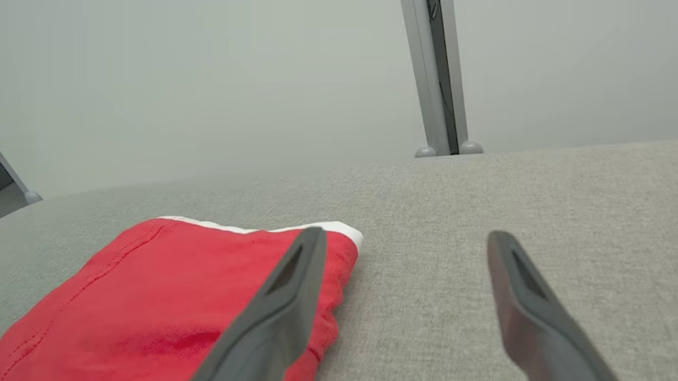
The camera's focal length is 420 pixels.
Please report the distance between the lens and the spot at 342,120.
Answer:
About 72.9 cm.
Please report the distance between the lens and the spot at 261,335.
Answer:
About 7.7 cm.
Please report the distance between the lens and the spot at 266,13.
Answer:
About 68.0 cm.
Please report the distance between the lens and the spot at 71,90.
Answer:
About 89.2 cm.
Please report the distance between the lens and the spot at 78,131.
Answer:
About 94.8 cm.
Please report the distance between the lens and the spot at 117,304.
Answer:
About 21.7 cm.
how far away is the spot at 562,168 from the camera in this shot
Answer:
About 31.4 cm.
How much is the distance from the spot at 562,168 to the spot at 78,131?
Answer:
About 95.5 cm.
